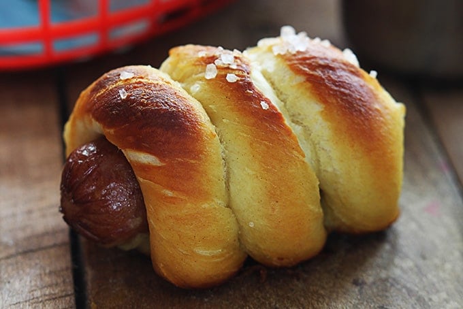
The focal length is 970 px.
The baked pretzel bun @ [249, 152] has a width of 53 millimeters.
The shiny sausage skin @ [102, 195] is roughly 23 millimeters across.
